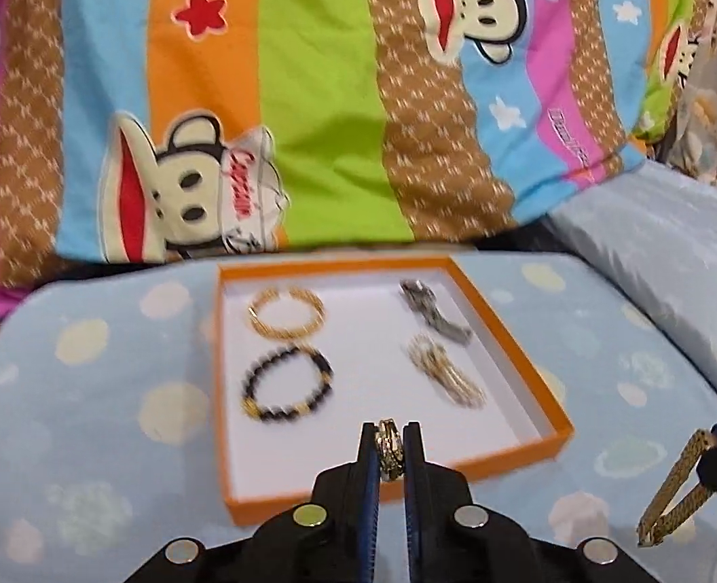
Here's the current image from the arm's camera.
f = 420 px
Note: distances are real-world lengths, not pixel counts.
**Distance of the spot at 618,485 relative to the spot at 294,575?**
0.256 m

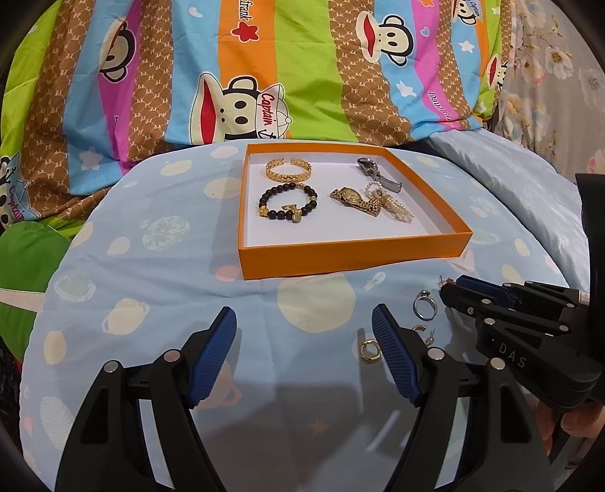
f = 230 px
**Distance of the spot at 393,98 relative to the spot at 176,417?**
0.662 m

